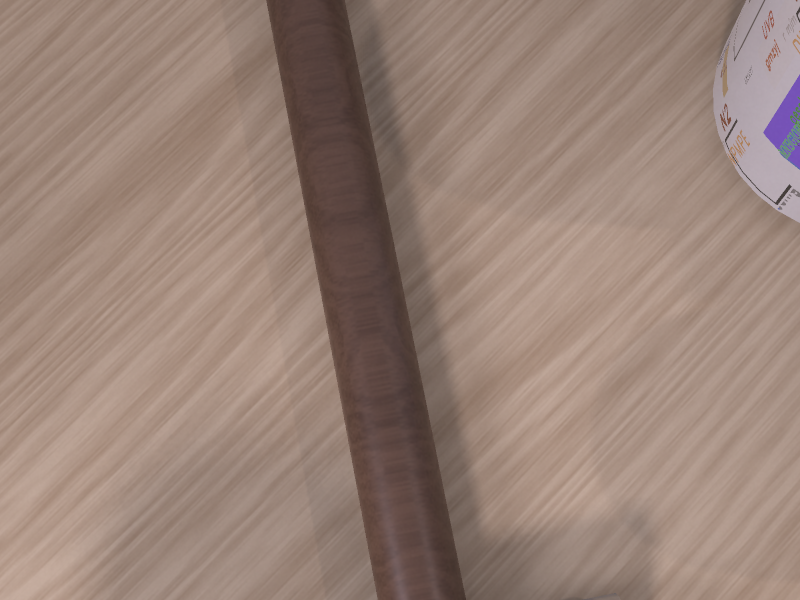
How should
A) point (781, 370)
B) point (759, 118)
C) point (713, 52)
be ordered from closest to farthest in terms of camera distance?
point (759, 118) < point (781, 370) < point (713, 52)

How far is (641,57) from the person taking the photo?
1.448ft

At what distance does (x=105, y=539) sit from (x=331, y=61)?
0.16m

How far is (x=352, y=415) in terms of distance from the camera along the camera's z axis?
15.47 inches

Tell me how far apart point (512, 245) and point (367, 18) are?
0.09m

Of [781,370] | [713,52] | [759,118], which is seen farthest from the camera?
[713,52]

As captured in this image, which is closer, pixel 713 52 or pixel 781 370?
pixel 781 370

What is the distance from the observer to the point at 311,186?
0.41 m

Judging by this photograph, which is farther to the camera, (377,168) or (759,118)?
(377,168)

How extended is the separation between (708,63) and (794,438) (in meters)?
0.12

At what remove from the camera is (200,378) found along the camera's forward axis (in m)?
0.42

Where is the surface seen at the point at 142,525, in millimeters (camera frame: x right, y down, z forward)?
(-78, 68, 407)

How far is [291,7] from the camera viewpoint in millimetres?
422

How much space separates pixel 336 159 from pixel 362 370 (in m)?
0.07

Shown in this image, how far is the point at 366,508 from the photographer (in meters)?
0.39

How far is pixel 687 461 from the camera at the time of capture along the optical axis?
408mm

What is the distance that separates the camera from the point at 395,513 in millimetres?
381

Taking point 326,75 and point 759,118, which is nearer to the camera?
point 759,118

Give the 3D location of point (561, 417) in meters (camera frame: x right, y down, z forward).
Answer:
(0.050, 0.036, 0.412)

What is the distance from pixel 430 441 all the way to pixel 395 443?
0.01 metres

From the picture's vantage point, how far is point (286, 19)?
42.3 centimetres

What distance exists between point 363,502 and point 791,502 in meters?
0.13

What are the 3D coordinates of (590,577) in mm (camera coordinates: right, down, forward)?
(57, 83, 400)
